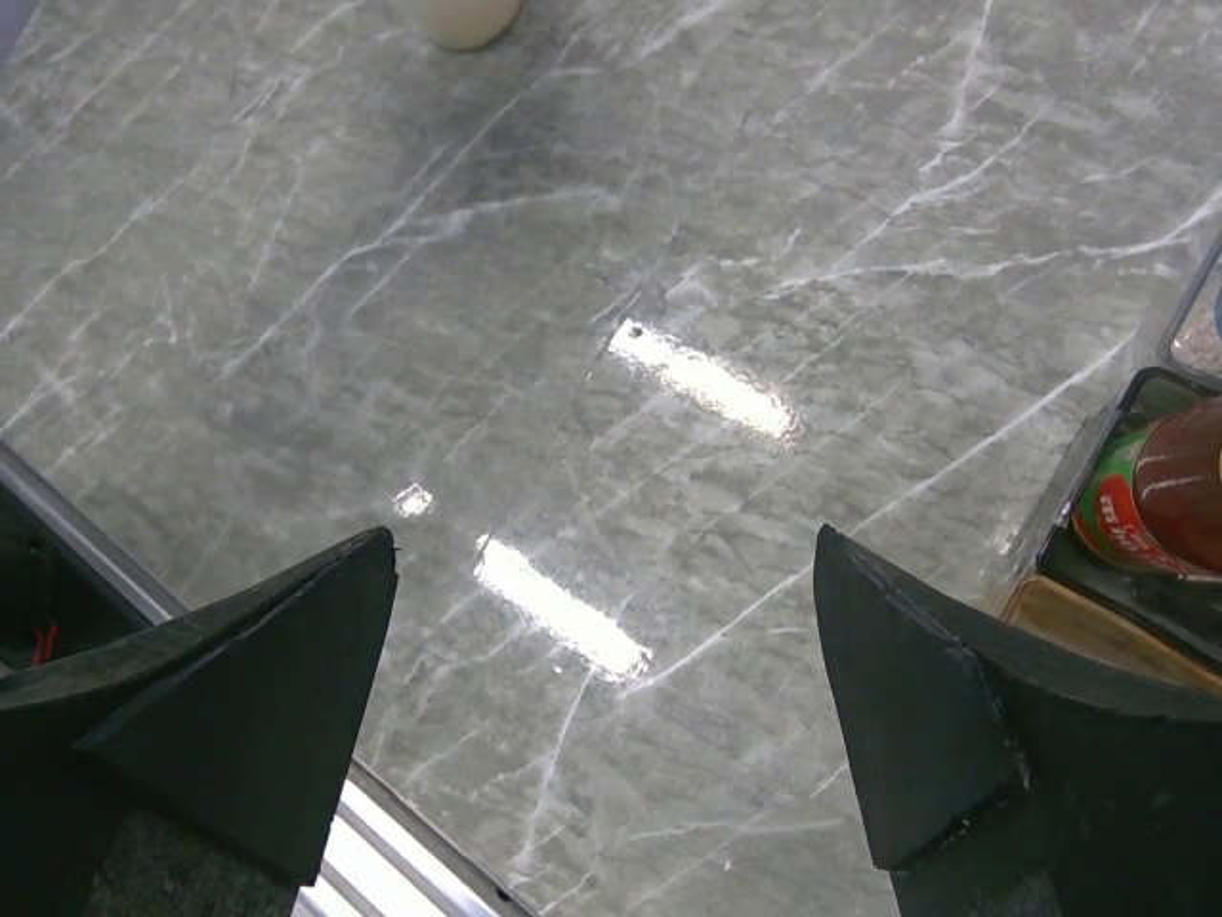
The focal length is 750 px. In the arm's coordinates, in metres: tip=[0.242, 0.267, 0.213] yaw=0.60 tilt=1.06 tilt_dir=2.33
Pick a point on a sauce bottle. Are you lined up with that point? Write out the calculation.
Sauce bottle: at (1148, 514)
Spot straight below the gripper: (744, 565)
Offset right in the picture ≈ 0.136 m
Offset up in the picture ≈ 0.013 m
Picture right, in the arm's axes = (cos(yaw), sin(yaw)) = (cos(0.60), sin(0.60)) = (0.825, 0.565)
Picture up, in the arm's axes = (-sin(yaw), cos(yaw)) = (-0.565, 0.825)
Move = offset right × picture right + offset up × picture up = 0.136 × (0.825, 0.565) + 0.013 × (-0.565, 0.825) = (0.105, 0.088) m
Goal = tip + move = (0.242, 0.267) + (0.105, 0.088) = (0.347, 0.355) m
Length of the move = √(0.105² + 0.088²) = 0.137 m
Lined up (within 0.02 m)? 0.137 ≥ 0.02, so no
